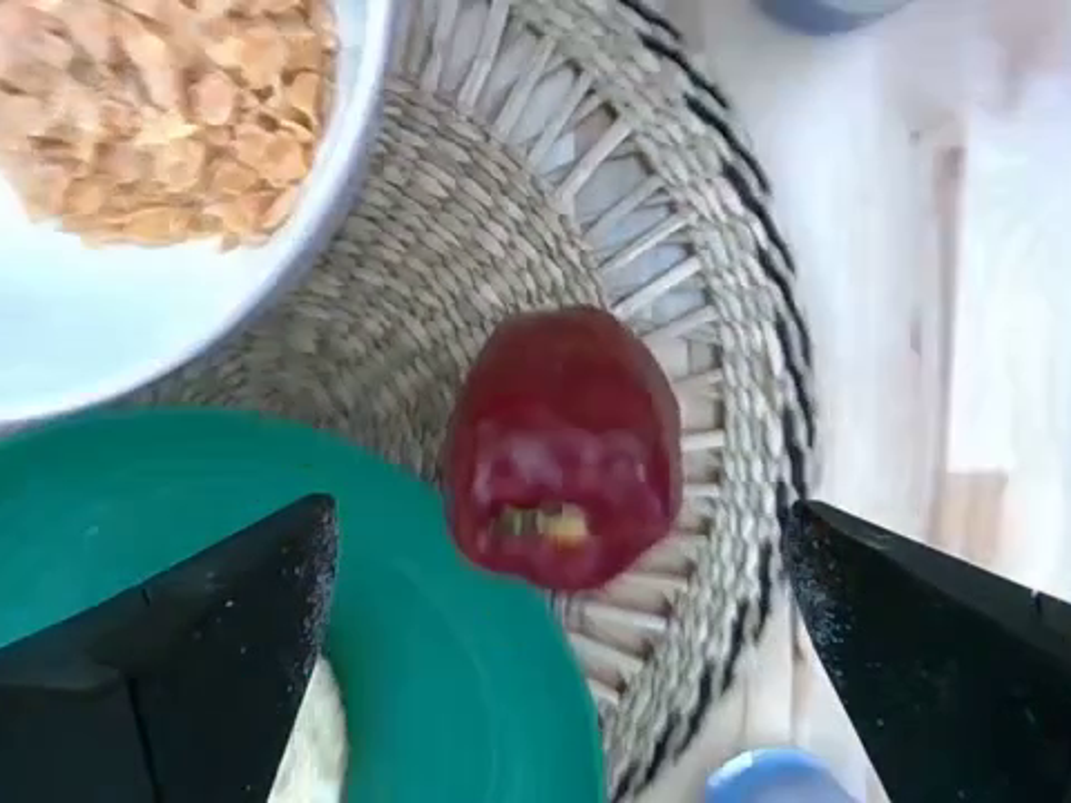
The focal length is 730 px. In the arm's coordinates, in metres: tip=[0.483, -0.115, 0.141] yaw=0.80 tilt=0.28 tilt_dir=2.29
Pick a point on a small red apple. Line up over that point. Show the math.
Small red apple: at (563, 447)
Where the gripper would land: (540, 467)
Error right in the picture ≈ 0.005 m
Error up in the picture ≈ 0.005 m
Picture right, in the arm's axes = (cos(yaw), sin(yaw)) = (cos(0.80), sin(0.80)) = (0.697, 0.717)
Picture up, in the arm's axes = (-sin(yaw), cos(yaw)) = (-0.717, 0.697)
Move = error right × picture right + error up × picture up = 0.005 × (0.697, 0.717) + 0.005 × (-0.717, 0.697) = (0.000, 0.007) m
New position = tip + move = (0.483, -0.115) + (0.000, 0.007) = (0.483, -0.108) m
Length of the move = √(0.000² + 0.007²) = 0.007 m
Lined up before moving (within 0.02 m)? 0.007 < 0.02, so yes
